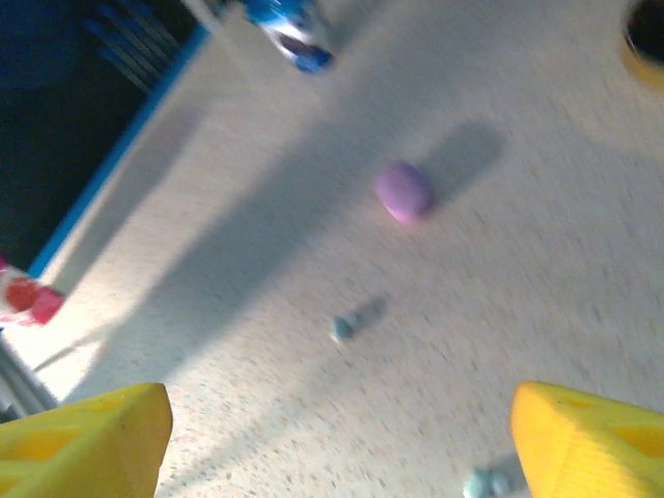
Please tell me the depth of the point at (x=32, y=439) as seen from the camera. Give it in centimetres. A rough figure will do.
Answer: 7 cm
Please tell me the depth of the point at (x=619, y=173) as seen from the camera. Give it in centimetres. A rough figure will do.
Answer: 30 cm
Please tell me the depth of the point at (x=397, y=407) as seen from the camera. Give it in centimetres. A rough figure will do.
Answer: 30 cm
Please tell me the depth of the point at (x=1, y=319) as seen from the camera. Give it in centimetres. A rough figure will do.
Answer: 52 cm
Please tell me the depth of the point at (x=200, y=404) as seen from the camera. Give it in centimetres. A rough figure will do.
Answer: 38 cm
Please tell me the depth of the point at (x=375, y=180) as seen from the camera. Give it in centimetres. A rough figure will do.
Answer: 41 cm
